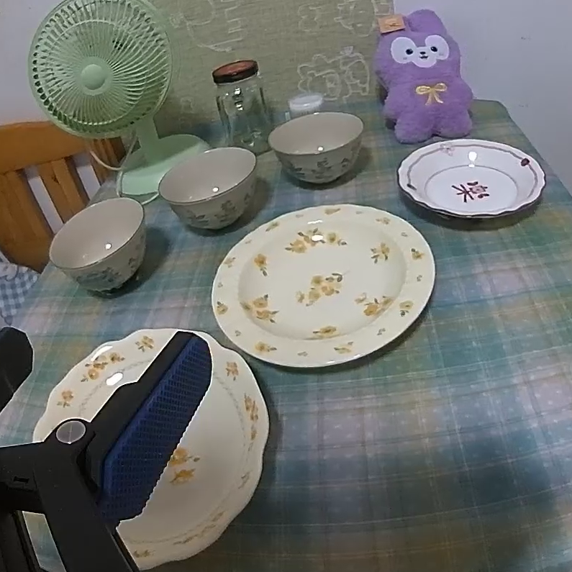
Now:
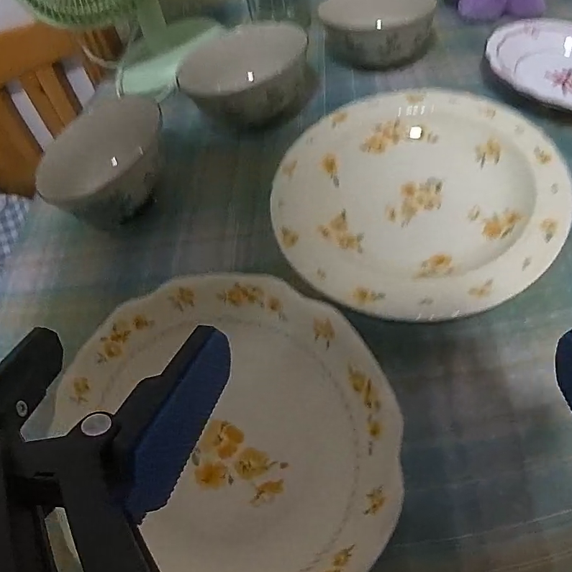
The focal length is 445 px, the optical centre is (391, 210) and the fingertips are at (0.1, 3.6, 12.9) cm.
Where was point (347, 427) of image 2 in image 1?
[240, 434]
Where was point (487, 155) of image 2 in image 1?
[380, 255]
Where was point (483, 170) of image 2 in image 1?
[375, 266]
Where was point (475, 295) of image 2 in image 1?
[338, 352]
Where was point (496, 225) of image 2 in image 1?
[374, 306]
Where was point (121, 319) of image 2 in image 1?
[101, 353]
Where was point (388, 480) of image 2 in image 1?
[253, 468]
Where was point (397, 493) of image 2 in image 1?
[257, 474]
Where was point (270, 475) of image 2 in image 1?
[186, 465]
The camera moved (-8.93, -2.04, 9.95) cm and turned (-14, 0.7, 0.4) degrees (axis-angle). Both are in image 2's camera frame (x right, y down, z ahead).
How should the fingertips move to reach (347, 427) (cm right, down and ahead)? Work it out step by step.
Match in image 1: (240, 434)
Lens distortion: too large to triangulate
Depth by eye ≈ 20.9 cm
Right of the camera ≈ -2.3 cm
Down from the camera ≈ 11.2 cm
Offset = (right, down, depth) − fingertips = (-2.3, 11.2, 20.9) − (0.1, 3.6, 12.9) = (-2.4, 7.6, 8.0) cm
Between the fingers? no
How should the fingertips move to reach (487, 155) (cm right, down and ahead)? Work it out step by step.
Match in image 1: (380, 255)
Lens distortion: small
Corrected for the turn = (380, 255) rotated by (14, -0.7, -0.4) degrees = (374, 146)
Parallax in x = 374 − 487 = -113 px
Pixels from centre = 374 − 391 = -17 px
Depth = (focal length × move right − pixels from centre × move ahead) ÷ parallax = (445 × (-8.93) − (-17) × 9.95) ÷ (-113) = (-3973.85 − (-169.15)) ÷ (-113) = -3804.7 ÷ (-113) = 33.7 cm
Right of the camera ≈ 7.4 cm
Down from the camera ≈ -4.2 cm
Offset = (right, down, depth) − fingertips = (7.4, -4.2, 33.7) − (0.1, 3.6, 12.9) = (7.3, -7.8, 20.8) cm
Between the fingers? no
